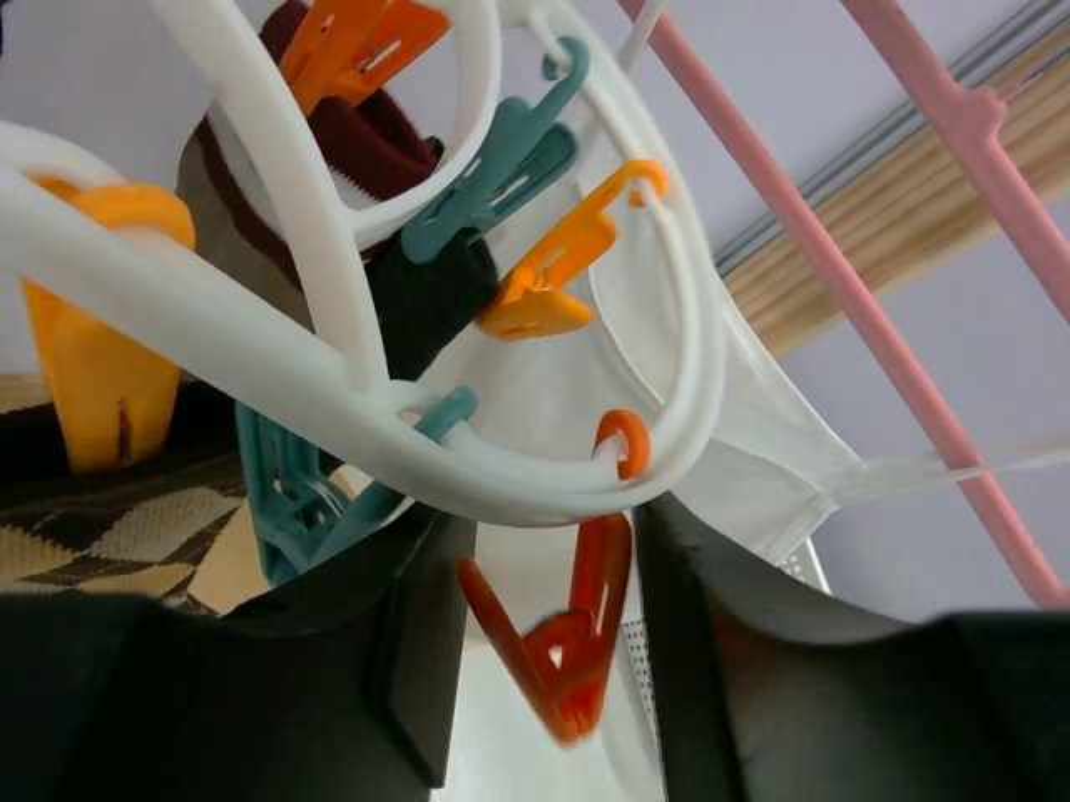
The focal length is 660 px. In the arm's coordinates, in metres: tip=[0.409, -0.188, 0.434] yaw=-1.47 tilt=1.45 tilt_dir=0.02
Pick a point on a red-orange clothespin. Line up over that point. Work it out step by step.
Red-orange clothespin: pixel (560, 660)
Going straight down, the gripper lands at: (547, 485)
Error right in the picture ≈ -0.002 m
Error up in the picture ≈ -0.039 m
Picture right, in the arm's axes = (cos(yaw), sin(yaw)) = (cos(-1.47), sin(-1.47)) = (0.101, -0.995)
Picture up, in the arm's axes = (-sin(yaw), cos(yaw)) = (0.995, 0.101)
Move = error right · picture right + error up · picture up = -0.002 · (0.101, -0.995) + (-0.039) · (0.995, 0.101) = (-0.039, -0.002) m
New position = tip + move = (0.409, -0.188) + (-0.039, -0.002) = (0.370, -0.190) m
Length of the move = √((-0.039)² + (-0.002)²) = 0.039 m
Lined up to begin with (within 0.02 m)? 0.039 ≥ 0.02, so no
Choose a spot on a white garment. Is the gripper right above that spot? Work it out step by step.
White garment: pixel (761, 425)
Going straight down, the gripper lands at: (547, 485)
Error right in the picture ≈ 0.140 m
Error up in the picture ≈ 0.082 m
Picture right, in the arm's axes = (cos(yaw), sin(yaw)) = (cos(-1.47), sin(-1.47)) = (0.101, -0.995)
Picture up, in the arm's axes = (-sin(yaw), cos(yaw)) = (0.995, 0.101)
Move = error right · picture right + error up · picture up = 0.140 · (0.101, -0.995) + 0.082 · (0.995, 0.101) = (0.096, -0.131) m
New position = tip + move = (0.409, -0.188) + (0.096, -0.131) = (0.505, -0.319) m
Length of the move = √(0.096² + (-0.131)²) = 0.162 m
Lined up (within 0.02 m)? 0.162 ≥ 0.02, so no
